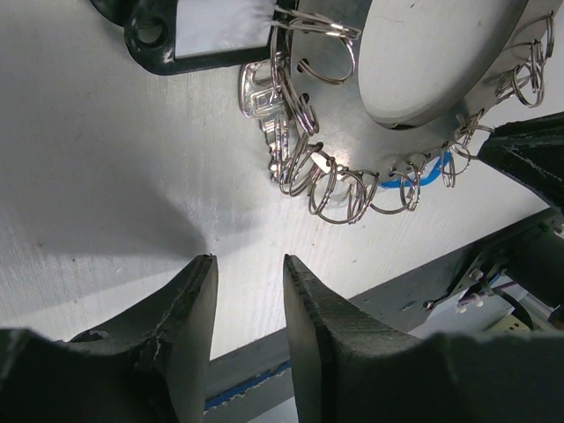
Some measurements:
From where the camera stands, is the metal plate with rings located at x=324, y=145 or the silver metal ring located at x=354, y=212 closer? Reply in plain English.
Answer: The metal plate with rings is in front.
